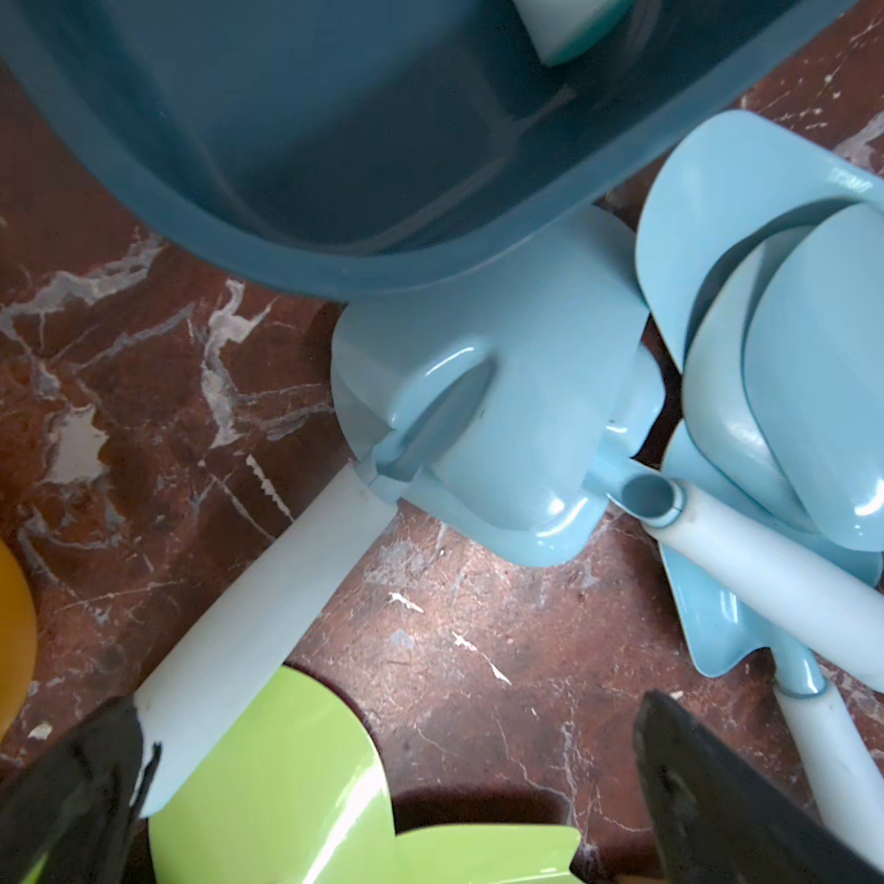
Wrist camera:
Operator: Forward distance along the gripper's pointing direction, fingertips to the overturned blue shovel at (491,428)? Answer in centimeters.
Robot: 4.9
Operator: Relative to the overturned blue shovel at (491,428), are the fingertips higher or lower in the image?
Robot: lower
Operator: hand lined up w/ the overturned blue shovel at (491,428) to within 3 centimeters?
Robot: nope
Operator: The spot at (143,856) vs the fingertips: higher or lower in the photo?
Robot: lower
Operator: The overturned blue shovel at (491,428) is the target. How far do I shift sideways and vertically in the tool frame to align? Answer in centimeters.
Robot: 2.6 to the right, 3.5 up
